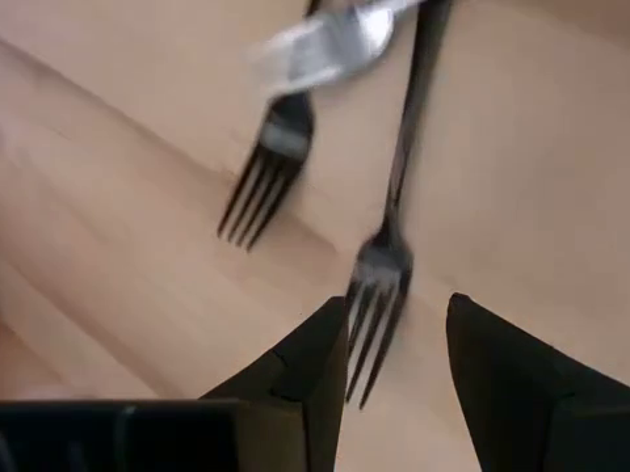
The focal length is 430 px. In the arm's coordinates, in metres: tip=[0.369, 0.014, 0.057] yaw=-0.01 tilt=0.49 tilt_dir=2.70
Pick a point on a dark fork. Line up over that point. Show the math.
Dark fork: at (284, 139)
Where the gripper would land: (459, 263)
Gap right in the image: about -0.077 m
Gap up in the image: about 0.048 m
Image right, in the arm's axes = (cos(yaw), sin(yaw)) = (cos(-0.01), sin(-0.01)) = (1.000, -0.010)
Image up, in the arm's axes = (-sin(yaw), cos(yaw)) = (0.010, 1.000)
Move = gap right * image right + gap up * image up = -0.077 * (1.000, -0.010) + 0.048 * (0.010, 1.000) = (-0.077, 0.049) m
Target = tip + move = (0.369, 0.014) + (-0.077, 0.049) = (0.292, 0.063) m
Distance to move = sqrt((-0.077)^2 + 0.049^2) = 0.091 m
Lined up to begin with (within 0.02 m)? 0.091 >= 0.02, so no
